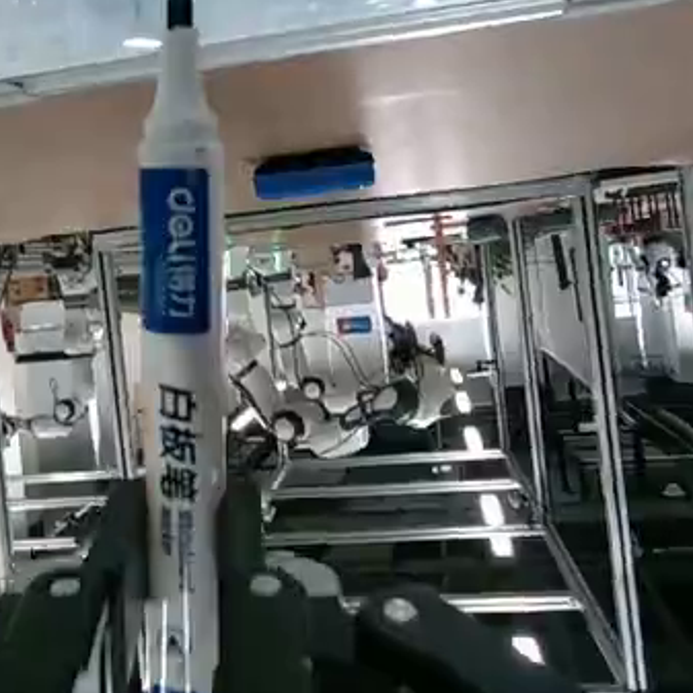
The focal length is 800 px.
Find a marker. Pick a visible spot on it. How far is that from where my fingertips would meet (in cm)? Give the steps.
Where the fingertips would meet: pixel (189, 521), depth: about 15.6 cm
Marker: pixel (184, 393), depth: about 13.4 cm
Forward = object depth - fingertip depth = 13.4 - 15.6 = -2.2 cm
Right of the fingertips: about 0.0 cm
Down from the fingertips: about -2.9 cm
Total distance = sqrt(forward^2 + right^2 + down^2) = sqrt((-2.2)^2 + 0.0^2 + (-2.9)^2) = 3.6 cm
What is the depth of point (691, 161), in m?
1.116
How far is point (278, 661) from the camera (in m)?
0.086
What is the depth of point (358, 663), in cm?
10.0
